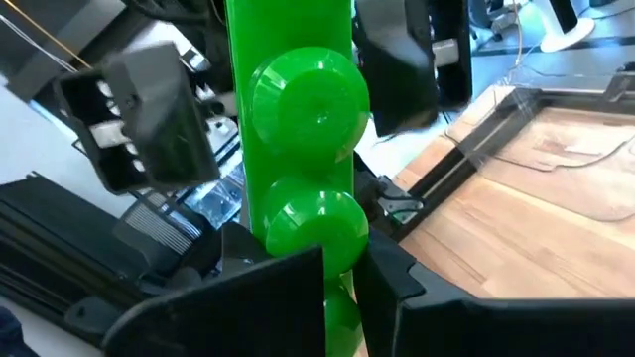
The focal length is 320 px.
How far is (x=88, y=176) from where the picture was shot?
110.61 inches

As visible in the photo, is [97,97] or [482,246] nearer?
[97,97]

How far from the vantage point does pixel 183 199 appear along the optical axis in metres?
3.011

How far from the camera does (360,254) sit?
8.2cm

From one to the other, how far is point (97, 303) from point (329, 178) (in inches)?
85.46

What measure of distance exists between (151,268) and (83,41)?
2102mm

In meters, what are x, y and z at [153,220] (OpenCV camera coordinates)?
(-1.326, 0.324, 2.486)

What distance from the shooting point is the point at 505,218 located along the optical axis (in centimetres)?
46.4

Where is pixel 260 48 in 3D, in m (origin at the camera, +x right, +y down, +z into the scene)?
(-0.015, -0.032, 0.078)

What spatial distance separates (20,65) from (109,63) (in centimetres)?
371.2

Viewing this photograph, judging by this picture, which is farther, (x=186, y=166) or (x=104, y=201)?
(x=104, y=201)

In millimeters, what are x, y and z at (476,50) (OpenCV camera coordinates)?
(1364, -1152, 2850)

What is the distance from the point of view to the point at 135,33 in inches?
112.42

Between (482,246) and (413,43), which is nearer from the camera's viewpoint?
(413,43)

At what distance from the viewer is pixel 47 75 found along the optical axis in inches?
108.86

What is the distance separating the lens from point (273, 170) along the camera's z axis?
8.2 cm

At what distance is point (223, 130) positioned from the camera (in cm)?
298.9

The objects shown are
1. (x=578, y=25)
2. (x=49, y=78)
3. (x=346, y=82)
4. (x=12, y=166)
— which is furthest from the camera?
(x=49, y=78)

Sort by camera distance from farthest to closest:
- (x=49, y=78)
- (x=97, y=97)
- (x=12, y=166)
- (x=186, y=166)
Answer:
(x=49, y=78) → (x=12, y=166) → (x=97, y=97) → (x=186, y=166)

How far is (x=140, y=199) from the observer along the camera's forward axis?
248.8 centimetres

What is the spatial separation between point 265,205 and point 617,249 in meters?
0.425

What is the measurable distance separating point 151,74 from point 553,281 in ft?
1.424

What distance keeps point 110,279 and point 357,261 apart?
1.727 feet
